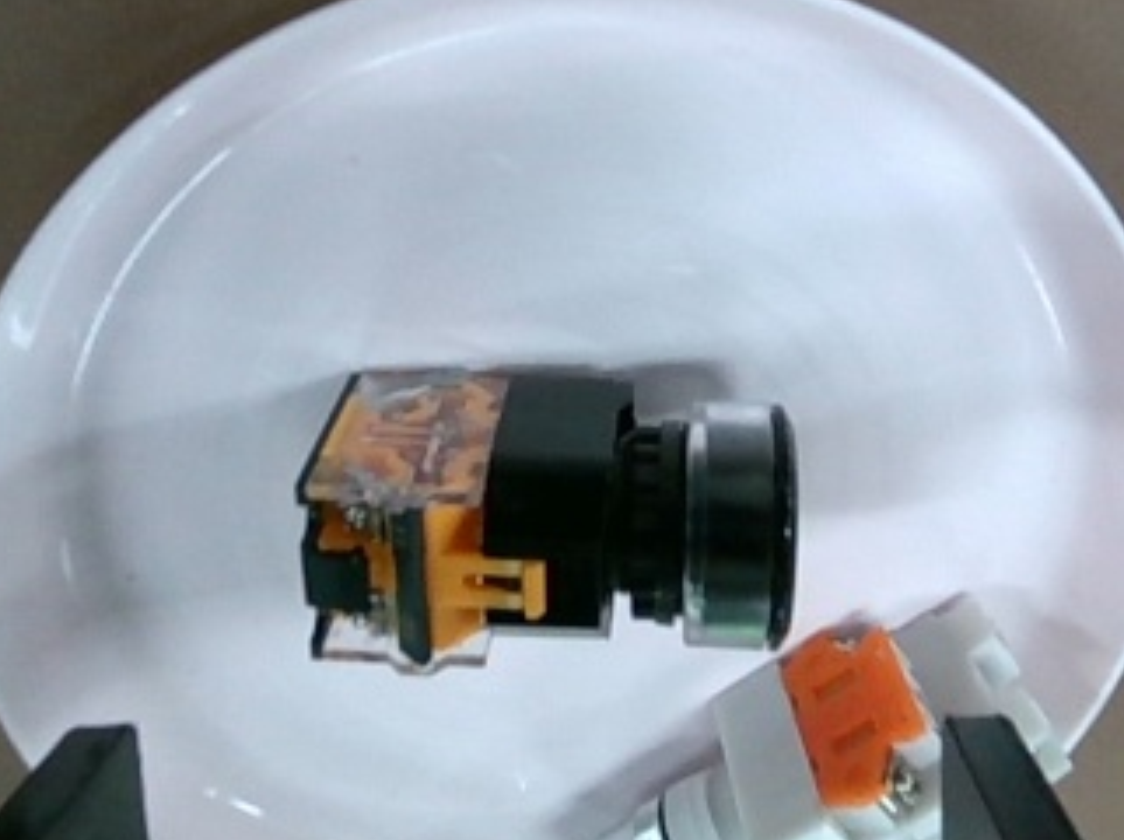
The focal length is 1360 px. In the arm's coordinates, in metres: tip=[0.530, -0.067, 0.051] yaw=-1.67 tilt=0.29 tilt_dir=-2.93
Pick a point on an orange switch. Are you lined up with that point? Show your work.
Orange switch: pixel (551, 519)
Where the gripper would land: (534, 623)
Error right in the picture ≈ 0.002 m
Error up in the picture ≈ 0.015 m
Picture right, in the arm's axes = (cos(yaw), sin(yaw)) = (cos(-1.67), sin(-1.67)) = (-0.099, -0.995)
Picture up, in the arm's axes = (-sin(yaw), cos(yaw)) = (0.995, -0.099)
Move = error right × picture right + error up × picture up = 0.002 × (-0.099, -0.995) + 0.015 × (0.995, -0.099) = (0.015, -0.003) m
New position = tip + move = (0.530, -0.067) + (0.015, -0.003) = (0.545, -0.070) m
Length of the move = √(0.015² + (-0.003)²) = 0.015 m
Lined up (within 0.02 m)? 0.015 < 0.02, so yes
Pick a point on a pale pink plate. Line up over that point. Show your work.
Pale pink plate: pixel (554, 141)
Where the gripper would land: (534, 623)
Error right in the picture ≈ 0.006 m
Error up in the picture ≈ 0.057 m
Picture right, in the arm's axes = (cos(yaw), sin(yaw)) = (cos(-1.67), sin(-1.67)) = (-0.099, -0.995)
Picture up, in the arm's axes = (-sin(yaw), cos(yaw)) = (0.995, -0.099)
Move = error right × picture right + error up × picture up = 0.006 × (-0.099, -0.995) + 0.057 × (0.995, -0.099) = (0.056, -0.012) m
New position = tip + move = (0.530, -0.067) + (0.056, -0.012) = (0.586, -0.079) m
Length of the move = √(0.056² + (-0.012)²) = 0.057 m
Lined up before moving (within 0.02 m)? 0.057 ≥ 0.02, so no
